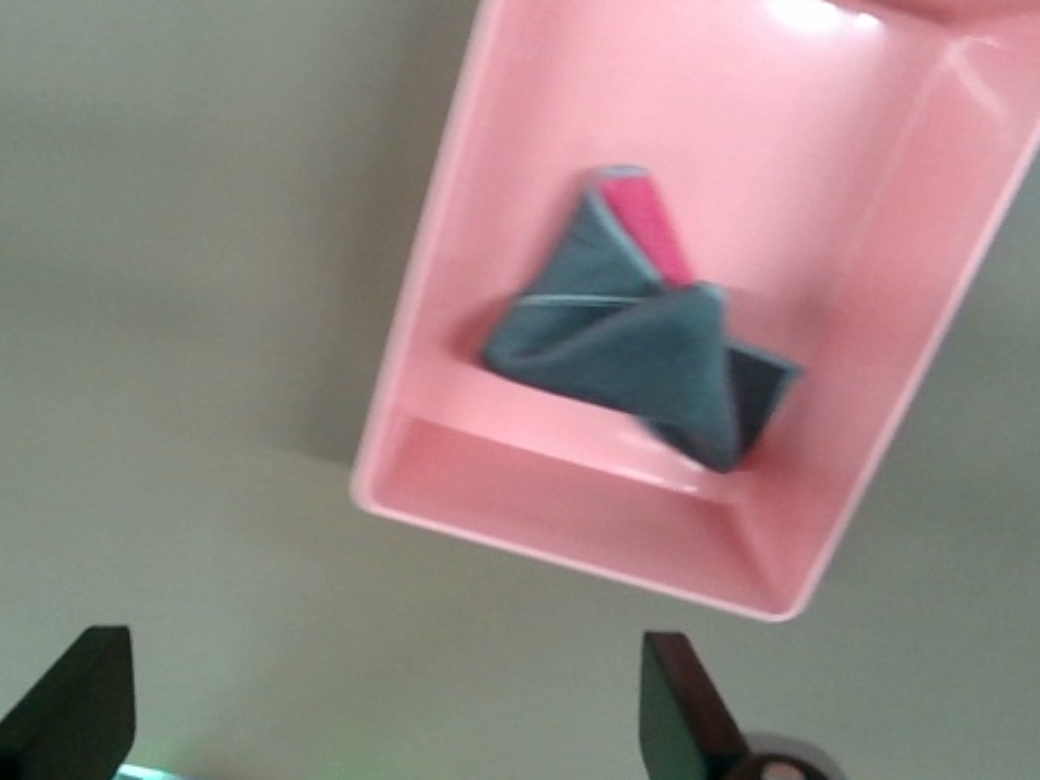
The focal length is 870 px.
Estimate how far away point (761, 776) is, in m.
0.106
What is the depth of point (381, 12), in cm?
46.0
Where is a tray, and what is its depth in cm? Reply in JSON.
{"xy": [833, 86], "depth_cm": 45.6}
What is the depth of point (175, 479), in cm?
56.4
